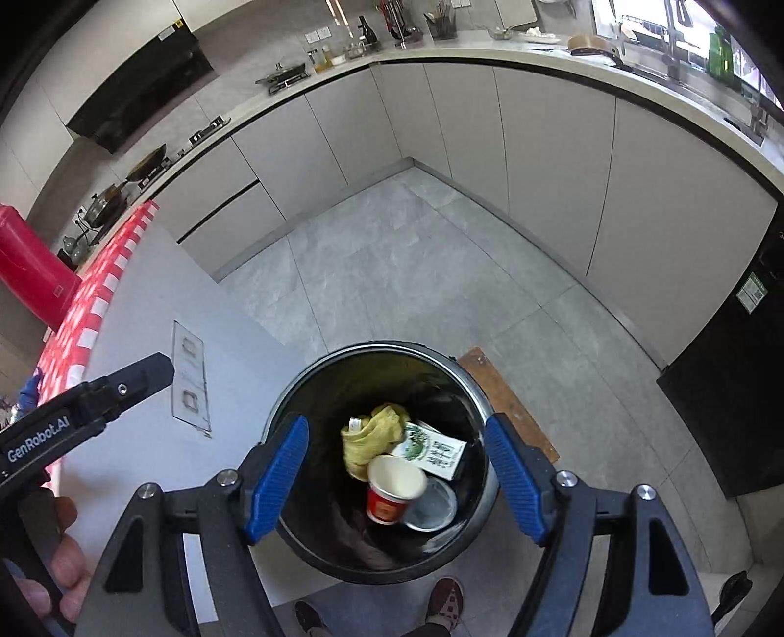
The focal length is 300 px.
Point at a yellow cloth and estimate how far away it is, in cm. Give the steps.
Location: (370, 436)
Opposite edges: (344, 466), (399, 404)
Size in pixels = √((399 - 344)² + (466 - 404)²) = 83 px
Actual size ≈ 11.4 cm
Distance = focal length · actual size / size in pixels = 300 · 11.4 / 83 = 41.2 cm
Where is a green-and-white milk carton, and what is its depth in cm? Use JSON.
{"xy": [431, 451], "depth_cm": 37.2}
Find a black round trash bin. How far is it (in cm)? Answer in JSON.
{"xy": [294, 397], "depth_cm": 31.6}
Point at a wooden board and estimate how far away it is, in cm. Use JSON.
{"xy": [510, 402], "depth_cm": 48.1}
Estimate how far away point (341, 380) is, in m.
0.345
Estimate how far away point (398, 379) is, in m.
0.356
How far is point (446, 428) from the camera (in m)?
0.388
